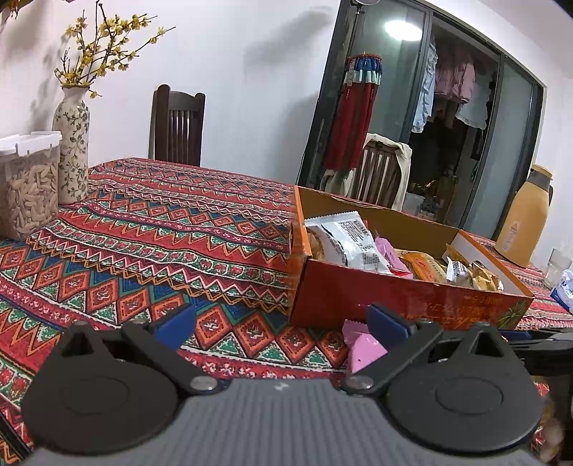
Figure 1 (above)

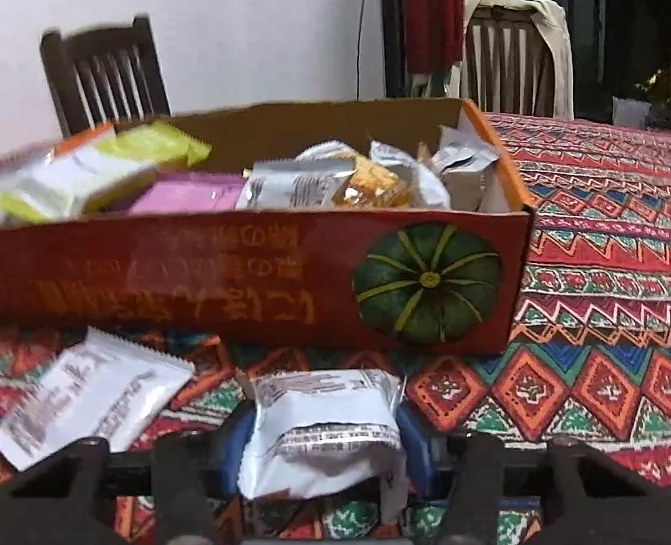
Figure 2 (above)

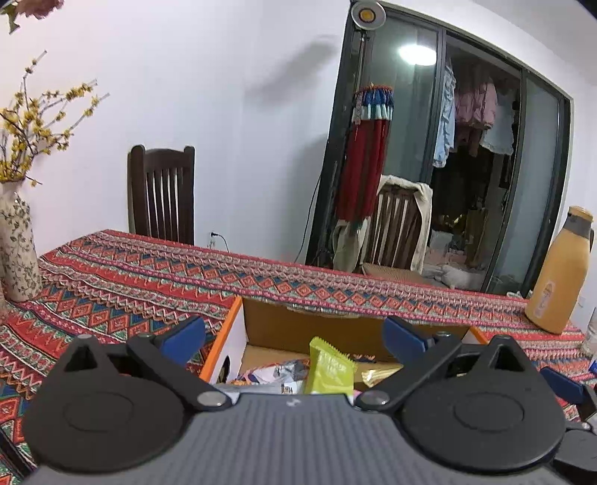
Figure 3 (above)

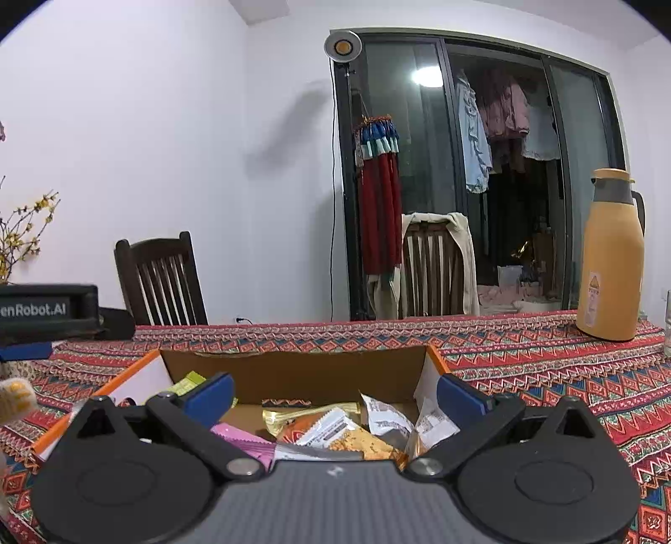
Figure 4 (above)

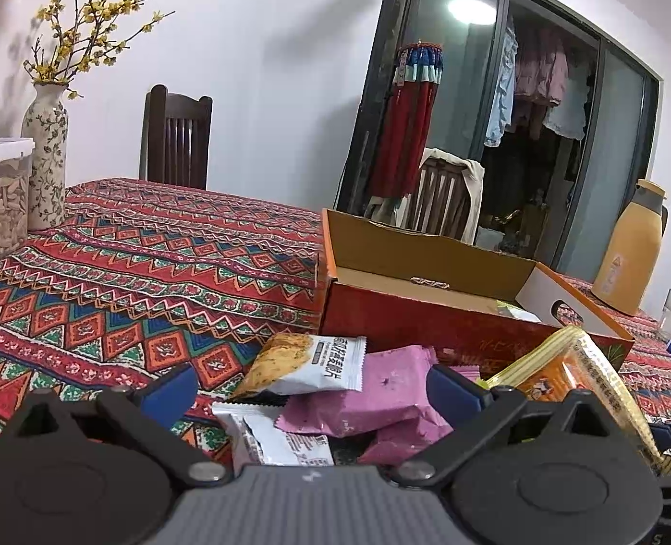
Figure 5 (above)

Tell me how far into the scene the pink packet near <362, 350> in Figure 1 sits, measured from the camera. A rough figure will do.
0.19 m.
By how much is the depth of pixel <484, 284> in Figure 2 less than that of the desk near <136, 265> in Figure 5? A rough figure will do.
0.15 m.
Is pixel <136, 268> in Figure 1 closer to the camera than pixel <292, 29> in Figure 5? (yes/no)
Yes.
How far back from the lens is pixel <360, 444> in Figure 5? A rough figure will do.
0.19 m.
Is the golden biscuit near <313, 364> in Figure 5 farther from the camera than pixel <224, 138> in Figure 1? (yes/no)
No.
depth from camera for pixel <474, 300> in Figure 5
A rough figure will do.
0.46 m.
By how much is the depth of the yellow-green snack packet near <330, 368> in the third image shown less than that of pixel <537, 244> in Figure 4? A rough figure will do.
2.92 m.
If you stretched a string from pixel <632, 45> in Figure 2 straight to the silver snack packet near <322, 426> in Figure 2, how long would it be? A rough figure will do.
3.82 m.
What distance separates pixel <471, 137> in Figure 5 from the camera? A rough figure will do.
2.01 m.
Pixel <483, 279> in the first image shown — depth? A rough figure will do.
0.26 m.
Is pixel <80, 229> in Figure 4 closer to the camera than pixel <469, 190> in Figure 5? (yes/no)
Yes.
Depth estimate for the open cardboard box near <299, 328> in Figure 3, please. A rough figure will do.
0.33 m.
